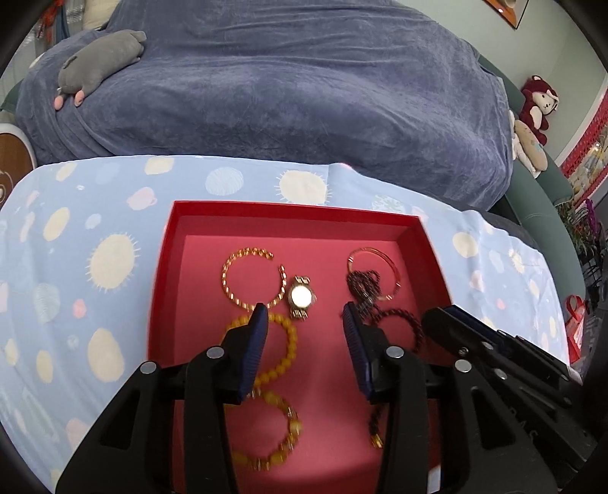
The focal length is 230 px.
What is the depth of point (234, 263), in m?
0.20
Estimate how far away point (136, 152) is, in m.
0.57
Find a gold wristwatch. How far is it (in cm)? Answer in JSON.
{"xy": [300, 295], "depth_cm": 19.0}
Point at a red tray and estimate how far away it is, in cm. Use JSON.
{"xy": [334, 445], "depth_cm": 13.8}
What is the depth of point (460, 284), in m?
0.26
